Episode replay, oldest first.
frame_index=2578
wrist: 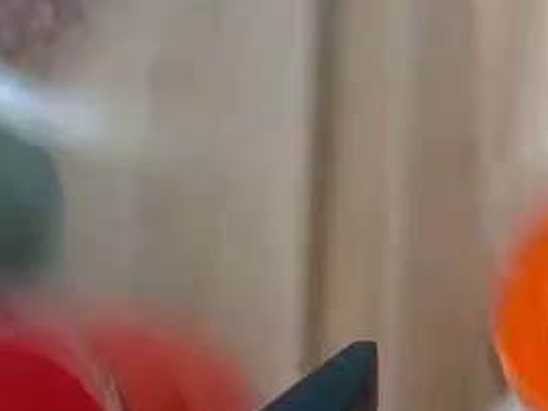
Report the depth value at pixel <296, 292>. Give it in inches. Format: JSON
{"answer_in": 10.0}
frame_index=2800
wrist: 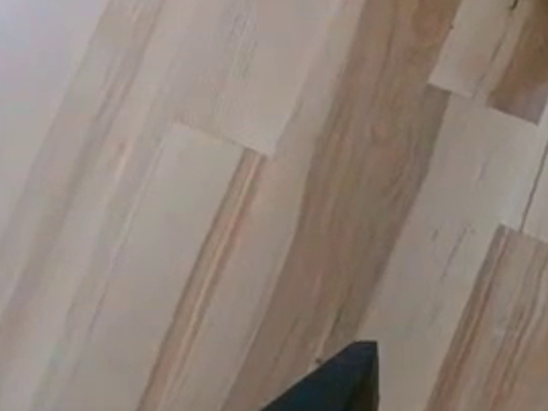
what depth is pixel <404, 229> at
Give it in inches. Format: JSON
{"answer_in": 9.5}
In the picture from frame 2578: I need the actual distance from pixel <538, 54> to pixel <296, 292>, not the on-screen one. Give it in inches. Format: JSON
{"answer_in": 5.9}
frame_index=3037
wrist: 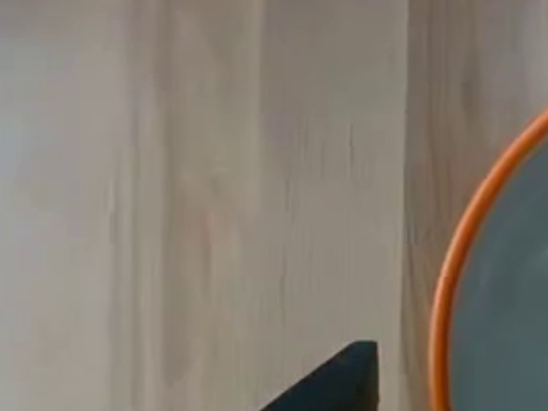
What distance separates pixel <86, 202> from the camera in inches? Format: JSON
{"answer_in": 8.6}
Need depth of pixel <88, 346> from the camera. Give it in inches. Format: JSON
{"answer_in": 8.4}
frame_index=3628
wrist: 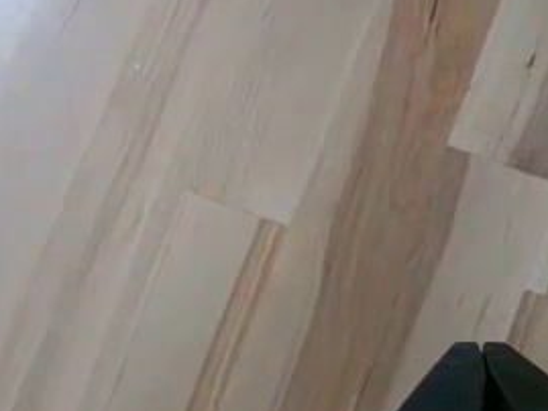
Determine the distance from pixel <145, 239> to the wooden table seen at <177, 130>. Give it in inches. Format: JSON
{"answer_in": 1.7}
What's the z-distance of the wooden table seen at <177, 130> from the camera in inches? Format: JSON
{"answer_in": 10.7}
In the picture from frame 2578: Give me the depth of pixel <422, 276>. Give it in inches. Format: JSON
{"answer_in": 11.0}
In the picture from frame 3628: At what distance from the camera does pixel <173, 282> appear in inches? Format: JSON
{"answer_in": 10.2}
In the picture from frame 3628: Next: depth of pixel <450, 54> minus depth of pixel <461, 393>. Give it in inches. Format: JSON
{"answer_in": 6.6}
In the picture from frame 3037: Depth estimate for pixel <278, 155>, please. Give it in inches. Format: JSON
{"answer_in": 7.9}
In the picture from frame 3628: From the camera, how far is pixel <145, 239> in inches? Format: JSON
{"answer_in": 10.5}
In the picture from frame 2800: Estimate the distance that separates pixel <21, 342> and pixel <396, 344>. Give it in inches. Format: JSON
{"answer_in": 5.7}
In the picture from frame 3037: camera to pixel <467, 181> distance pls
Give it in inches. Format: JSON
{"answer_in": 7.2}
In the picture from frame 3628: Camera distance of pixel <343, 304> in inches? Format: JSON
{"answer_in": 9.4}
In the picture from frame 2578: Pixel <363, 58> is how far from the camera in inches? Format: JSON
{"answer_in": 12.3}
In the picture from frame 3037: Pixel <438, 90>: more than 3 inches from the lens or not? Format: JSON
{"answer": true}
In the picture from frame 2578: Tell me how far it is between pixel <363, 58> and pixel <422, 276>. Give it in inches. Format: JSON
{"answer_in": 4.2}
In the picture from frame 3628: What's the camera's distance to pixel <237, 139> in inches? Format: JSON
{"answer_in": 10.4}
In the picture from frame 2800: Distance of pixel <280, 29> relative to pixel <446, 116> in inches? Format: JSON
{"answer_in": 2.9}
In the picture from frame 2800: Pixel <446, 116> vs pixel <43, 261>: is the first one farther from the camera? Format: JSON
{"answer": false}
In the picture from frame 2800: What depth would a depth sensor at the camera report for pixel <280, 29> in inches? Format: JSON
{"answer_in": 10.5}
